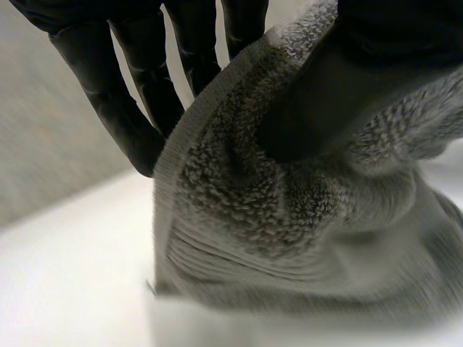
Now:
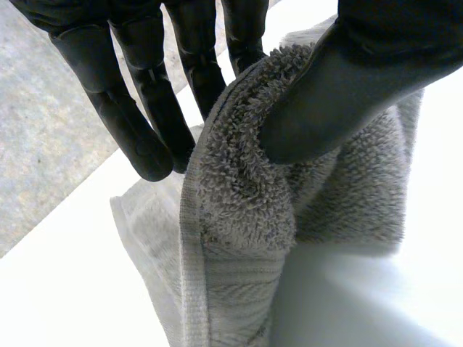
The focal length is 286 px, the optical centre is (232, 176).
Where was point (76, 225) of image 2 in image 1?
[116, 214]
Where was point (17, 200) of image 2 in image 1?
[70, 166]
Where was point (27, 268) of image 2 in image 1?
[58, 238]
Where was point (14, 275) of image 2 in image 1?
[44, 240]
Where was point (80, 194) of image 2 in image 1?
[127, 182]
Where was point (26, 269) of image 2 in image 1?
[57, 239]
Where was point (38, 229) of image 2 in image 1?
[78, 201]
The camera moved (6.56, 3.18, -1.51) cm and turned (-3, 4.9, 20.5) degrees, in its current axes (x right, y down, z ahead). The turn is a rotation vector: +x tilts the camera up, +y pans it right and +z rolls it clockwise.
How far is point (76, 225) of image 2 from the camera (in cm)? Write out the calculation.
In image 1: (116, 214)
Lens distortion: small
With the camera's turn undone = (116, 214) rotated by (3, -4.9, -20.5) degrees = (107, 244)
Parallax in x = 107 − 76 = 31 px
Pixels from centre = 107 − 232 = -125 px
Depth = (focal length × move right − pixels from centre × move ahead) / parallax = (286 × 6.56 − (-125) × (-1.51)) / 31 = (1876.16 − 188.75) / 31 = 1687.41 / 31 = 54.4 cm
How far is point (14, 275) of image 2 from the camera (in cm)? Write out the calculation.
In image 1: (44, 240)
Lens distortion: small
With the camera's turn undone = (44, 240) rotated by (3, -4.9, -20.5) degrees = (45, 296)
Parallax in x = 45 − 14 = 31 px
Pixels from centre = 45 − 232 = -187 px
Depth = (focal length × move right − pixels from centre × move ahead) / parallax = (286 × 6.56 − (-187) × (-1.51)) / 31 = (1876.16 − 282.37) / 31 = 1593.79 / 31 = 51.4 cm
